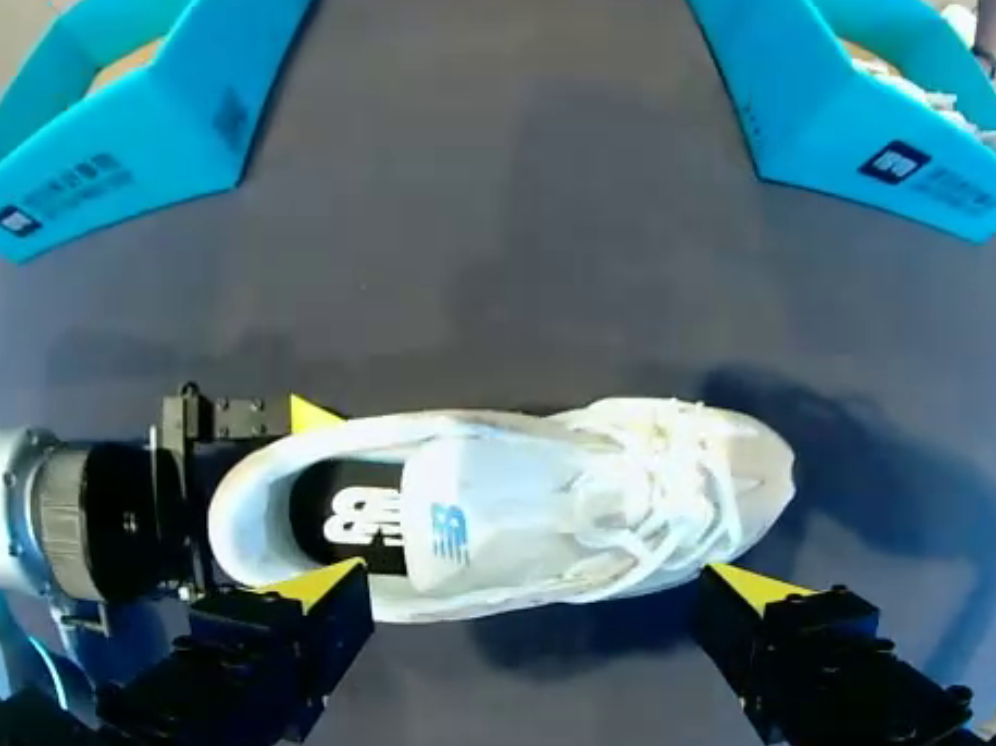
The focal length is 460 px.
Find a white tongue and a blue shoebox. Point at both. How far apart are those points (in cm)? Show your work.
White tongue: pixel (488, 507), depth ≈ 17.1 cm
Blue shoebox: pixel (777, 61), depth ≈ 23.6 cm
Offset across the image ≈ 35.6 cm
Depth offset = 23.6 − 17.1 = 6.5 cm
Straight-line distance = √(offset across the image² + depth offset²) = √(35.6² + 6.5²) = 36.2 cm
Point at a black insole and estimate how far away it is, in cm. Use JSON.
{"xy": [342, 503], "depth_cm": 20.9}
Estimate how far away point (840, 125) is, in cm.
22.2
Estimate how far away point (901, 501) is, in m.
0.284
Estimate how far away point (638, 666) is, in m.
0.253
